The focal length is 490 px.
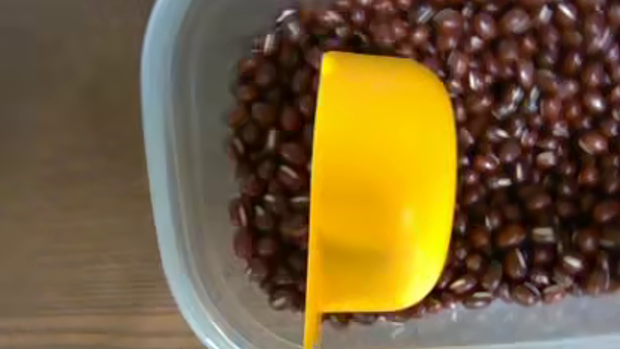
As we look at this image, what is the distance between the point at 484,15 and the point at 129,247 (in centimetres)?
15.4

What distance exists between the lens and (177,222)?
11.4 cm

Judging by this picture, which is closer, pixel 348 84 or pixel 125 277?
pixel 348 84

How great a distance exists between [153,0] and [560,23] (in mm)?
154

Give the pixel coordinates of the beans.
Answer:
(593, 134)

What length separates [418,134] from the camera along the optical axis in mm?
103

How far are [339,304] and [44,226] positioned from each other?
15.7 cm

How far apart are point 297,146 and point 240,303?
0.044m

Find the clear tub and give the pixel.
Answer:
[204, 283]

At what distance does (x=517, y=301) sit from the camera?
0.427 feet

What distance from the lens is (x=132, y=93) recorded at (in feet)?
0.666

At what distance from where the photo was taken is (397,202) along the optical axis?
0.100 metres

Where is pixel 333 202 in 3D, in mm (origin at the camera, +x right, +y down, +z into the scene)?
(5, 6, 100)

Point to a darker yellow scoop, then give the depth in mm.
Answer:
[379,183], 100 mm

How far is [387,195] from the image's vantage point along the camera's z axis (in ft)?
0.327

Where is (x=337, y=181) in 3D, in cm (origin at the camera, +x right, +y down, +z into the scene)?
(0.6, 0.2, 10.0)

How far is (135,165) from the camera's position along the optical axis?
0.655 ft

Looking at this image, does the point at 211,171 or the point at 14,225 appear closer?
the point at 211,171

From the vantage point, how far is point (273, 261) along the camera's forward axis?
13.2cm
